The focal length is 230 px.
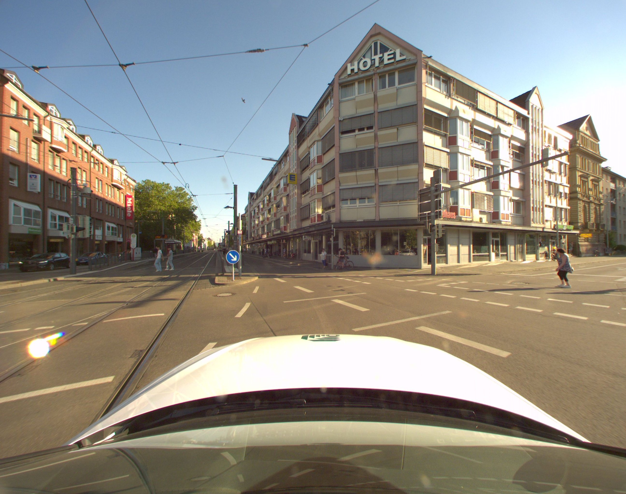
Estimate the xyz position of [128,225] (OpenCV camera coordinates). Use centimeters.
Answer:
(-4091, -422, 5085)

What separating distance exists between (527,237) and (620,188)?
47071 millimetres

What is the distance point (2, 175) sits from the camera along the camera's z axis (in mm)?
20982

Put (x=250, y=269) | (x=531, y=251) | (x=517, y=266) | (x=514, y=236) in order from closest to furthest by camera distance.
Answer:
(x=250, y=269) → (x=517, y=266) → (x=514, y=236) → (x=531, y=251)

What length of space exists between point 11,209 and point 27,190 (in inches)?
107

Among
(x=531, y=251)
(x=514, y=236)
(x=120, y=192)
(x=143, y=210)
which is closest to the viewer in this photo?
(x=514, y=236)

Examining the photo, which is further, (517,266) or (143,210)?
(143,210)

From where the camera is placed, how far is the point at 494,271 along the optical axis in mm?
16113

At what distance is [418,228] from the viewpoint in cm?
1844

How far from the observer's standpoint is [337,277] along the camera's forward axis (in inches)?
505

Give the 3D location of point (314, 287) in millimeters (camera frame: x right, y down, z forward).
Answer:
(-114, 1626, 9142)

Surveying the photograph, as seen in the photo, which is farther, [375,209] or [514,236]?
[514,236]

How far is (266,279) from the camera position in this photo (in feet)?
37.4

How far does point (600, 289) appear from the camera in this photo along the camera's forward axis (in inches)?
335

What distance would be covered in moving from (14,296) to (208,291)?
20.1 ft

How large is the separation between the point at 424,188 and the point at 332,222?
7.38 metres

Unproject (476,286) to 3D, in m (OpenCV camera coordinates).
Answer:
(6.37, 1.62, 9.37)

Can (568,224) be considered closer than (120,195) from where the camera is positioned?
Yes

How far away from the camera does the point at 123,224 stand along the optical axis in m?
48.0

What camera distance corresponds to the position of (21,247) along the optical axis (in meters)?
31.8

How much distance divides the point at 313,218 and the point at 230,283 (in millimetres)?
16099

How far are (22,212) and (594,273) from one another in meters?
46.2

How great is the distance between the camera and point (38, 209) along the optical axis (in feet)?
80.4
